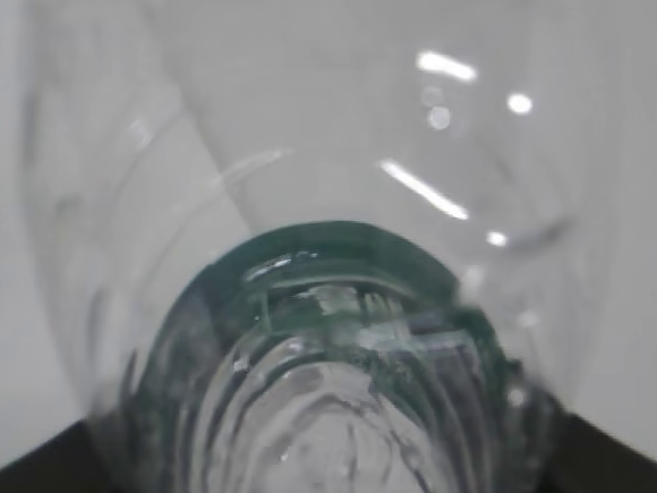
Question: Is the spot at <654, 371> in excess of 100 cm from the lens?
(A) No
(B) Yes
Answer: (A)

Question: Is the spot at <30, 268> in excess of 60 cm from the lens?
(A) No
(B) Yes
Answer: (A)

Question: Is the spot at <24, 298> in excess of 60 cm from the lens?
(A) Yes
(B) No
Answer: (B)

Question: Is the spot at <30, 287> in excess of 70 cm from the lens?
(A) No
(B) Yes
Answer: (A)

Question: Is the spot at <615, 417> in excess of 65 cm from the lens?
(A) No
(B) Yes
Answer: (A)

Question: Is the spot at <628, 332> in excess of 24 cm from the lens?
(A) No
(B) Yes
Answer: (B)

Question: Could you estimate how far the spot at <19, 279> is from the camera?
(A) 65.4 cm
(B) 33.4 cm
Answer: (B)

